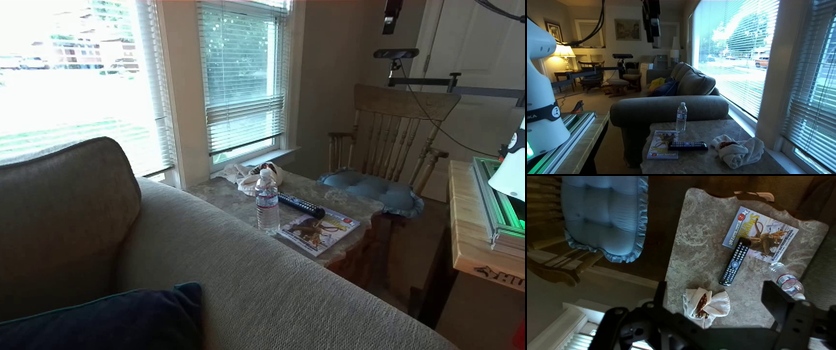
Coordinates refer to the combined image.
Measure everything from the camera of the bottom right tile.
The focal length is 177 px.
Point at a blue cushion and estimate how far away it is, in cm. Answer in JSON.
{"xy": [604, 214], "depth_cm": 82.8}
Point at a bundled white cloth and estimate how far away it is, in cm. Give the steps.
Pixel: (720, 304)
Edges: (683, 308), (730, 308)
Size in pixels = 730 − 683 = 47 px
Physical size ≈ 20.5 cm
Distance from the camera = focal length × physical size ÷ size in pixels = 177 × 20.5 ÷ 47 = 77.2 cm
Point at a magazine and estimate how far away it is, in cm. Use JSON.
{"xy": [761, 236], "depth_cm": 65.5}
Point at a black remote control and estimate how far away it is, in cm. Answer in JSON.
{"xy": [734, 263], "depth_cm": 67.9}
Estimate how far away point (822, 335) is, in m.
0.11
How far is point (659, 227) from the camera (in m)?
1.29
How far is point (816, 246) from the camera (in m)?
0.65
